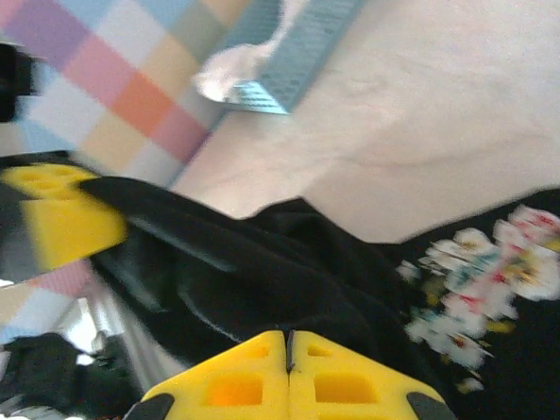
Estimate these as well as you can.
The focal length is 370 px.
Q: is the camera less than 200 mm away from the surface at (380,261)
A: no
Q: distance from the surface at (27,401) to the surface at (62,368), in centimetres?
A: ~4 cm
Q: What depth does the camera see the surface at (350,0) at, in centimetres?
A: ~59 cm
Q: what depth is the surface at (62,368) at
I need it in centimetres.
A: ~42 cm
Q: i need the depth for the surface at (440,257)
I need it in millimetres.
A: ~294 mm
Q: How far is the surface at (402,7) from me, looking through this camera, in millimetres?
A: ~538 mm
